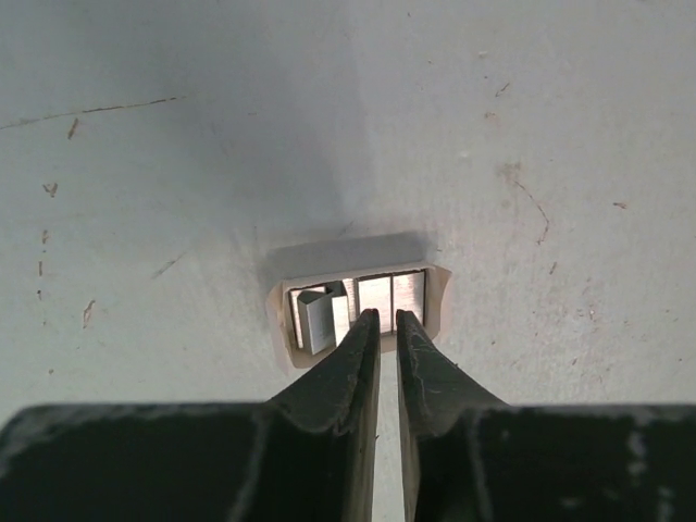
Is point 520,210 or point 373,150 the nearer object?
point 373,150

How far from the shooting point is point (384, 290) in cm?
17.4

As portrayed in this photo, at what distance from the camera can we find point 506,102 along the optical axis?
153 millimetres

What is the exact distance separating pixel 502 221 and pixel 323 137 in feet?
0.25

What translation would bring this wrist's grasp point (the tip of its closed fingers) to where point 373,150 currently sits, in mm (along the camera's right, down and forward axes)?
(-4, -54, 4)

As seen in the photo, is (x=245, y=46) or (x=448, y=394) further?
(x=245, y=46)

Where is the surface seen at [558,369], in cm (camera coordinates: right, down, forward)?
(10.6, 5.4, 22.5)

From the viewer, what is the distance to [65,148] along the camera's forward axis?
0.14 metres

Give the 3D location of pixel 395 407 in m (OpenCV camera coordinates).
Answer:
(0.022, 0.067, 0.214)

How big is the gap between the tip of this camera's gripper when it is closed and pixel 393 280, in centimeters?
2.7

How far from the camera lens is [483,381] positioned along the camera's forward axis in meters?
0.22

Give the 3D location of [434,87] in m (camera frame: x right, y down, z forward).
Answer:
(0.028, -0.055, 0.146)

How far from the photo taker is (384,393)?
0.21 m

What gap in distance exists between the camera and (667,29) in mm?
151

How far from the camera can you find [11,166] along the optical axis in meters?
0.14

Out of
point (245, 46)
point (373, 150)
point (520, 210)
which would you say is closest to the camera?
point (245, 46)

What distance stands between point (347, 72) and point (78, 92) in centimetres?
7.3

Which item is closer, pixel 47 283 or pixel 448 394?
pixel 448 394

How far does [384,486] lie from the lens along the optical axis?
24.1 centimetres

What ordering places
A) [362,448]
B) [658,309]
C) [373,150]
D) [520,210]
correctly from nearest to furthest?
1. [362,448]
2. [373,150]
3. [520,210]
4. [658,309]

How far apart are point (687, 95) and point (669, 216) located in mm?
53

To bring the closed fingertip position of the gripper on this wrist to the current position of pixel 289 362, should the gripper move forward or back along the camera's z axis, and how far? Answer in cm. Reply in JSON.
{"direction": "forward", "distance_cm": 4.0}

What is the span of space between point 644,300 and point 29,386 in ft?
0.84

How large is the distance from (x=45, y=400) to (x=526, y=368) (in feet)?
0.65

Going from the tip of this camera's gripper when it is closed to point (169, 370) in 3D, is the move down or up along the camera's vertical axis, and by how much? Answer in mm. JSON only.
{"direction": "down", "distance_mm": 22}

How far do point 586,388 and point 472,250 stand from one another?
122 millimetres

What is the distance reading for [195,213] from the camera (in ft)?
0.50
